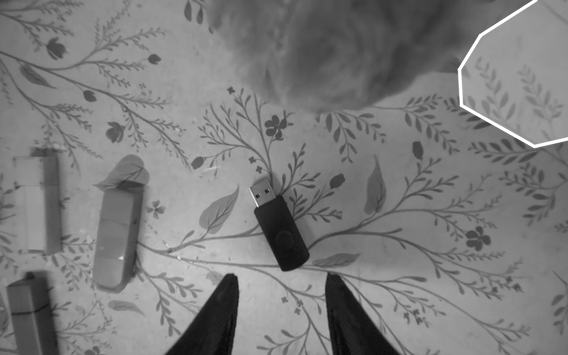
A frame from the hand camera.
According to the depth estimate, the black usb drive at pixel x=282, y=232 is eleven centimetres from the camera.
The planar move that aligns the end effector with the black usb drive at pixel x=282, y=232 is zero centimetres left and one centimetre up.
